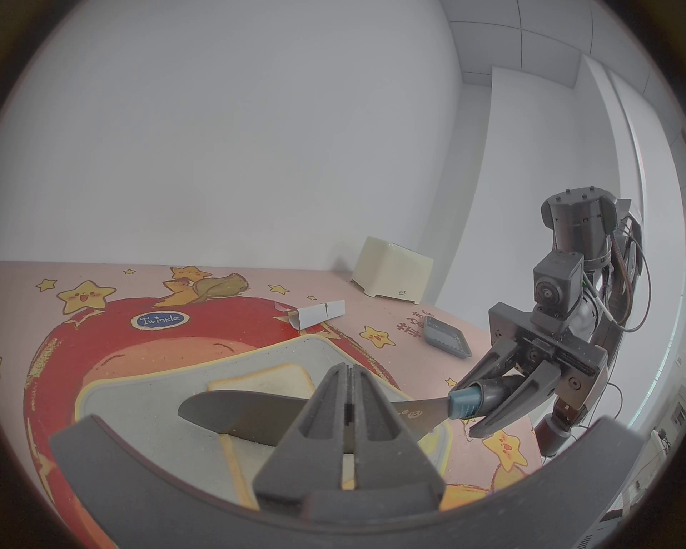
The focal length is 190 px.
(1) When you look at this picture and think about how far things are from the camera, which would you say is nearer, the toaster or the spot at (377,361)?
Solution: the spot at (377,361)
